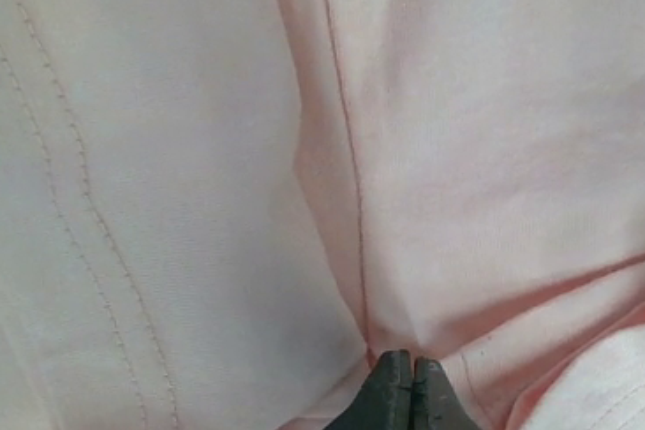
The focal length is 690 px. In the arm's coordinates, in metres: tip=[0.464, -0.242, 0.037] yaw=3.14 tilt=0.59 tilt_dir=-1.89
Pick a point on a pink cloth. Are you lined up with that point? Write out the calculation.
Pink cloth: pixel (228, 127)
Spot straight below the gripper: (406, 355)
Error right in the picture: about -0.036 m
Error up in the picture: about 0.052 m
Picture right, in the arm's axes = (cos(yaw), sin(yaw)) = (cos(3.14), sin(3.14)) = (-1.000, 0.002)
Picture up, in the arm's axes = (-sin(yaw), cos(yaw)) = (-0.002, -1.000)
Move = error right * picture right + error up * picture up = -0.036 * (-1.000, 0.002) + 0.052 * (-0.002, -1.000) = (0.036, -0.052) m
Target = tip + move = (0.464, -0.242) + (0.036, -0.052) = (0.500, -0.294) m
Distance to move = sqrt(0.036^2 + (-0.052)^2) = 0.063 m
Lined up (within 0.02 m)? 0.063 >= 0.02, so no
